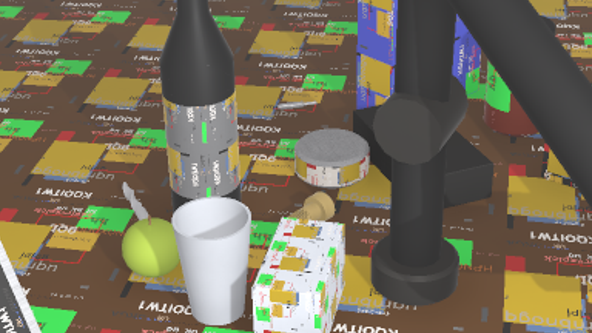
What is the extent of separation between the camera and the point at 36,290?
3.503ft

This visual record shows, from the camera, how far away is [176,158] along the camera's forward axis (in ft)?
3.673

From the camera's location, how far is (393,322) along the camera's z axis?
1.019 meters

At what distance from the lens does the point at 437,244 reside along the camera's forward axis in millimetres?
1031

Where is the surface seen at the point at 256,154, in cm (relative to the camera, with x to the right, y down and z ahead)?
(-4.7, -1.4, 129.3)

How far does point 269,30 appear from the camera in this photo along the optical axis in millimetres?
1612

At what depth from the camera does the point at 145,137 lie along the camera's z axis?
4.378ft

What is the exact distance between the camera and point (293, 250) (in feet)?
3.265

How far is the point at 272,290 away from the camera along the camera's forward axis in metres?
0.945

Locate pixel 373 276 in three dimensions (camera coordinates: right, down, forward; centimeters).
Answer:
(7.5, 10.6, 105.4)

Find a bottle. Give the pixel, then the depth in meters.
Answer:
(198, 91), 1.070 meters
